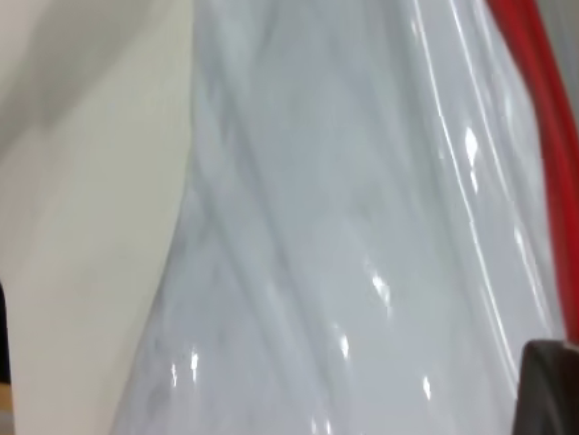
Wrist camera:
| the spot at pixel (135, 127) distance from lens | 36 centimeters |
| the spot at pixel (220, 50) distance from lens | 32 centimeters |
| the spot at pixel (534, 357) distance from lens | 12 centimeters |
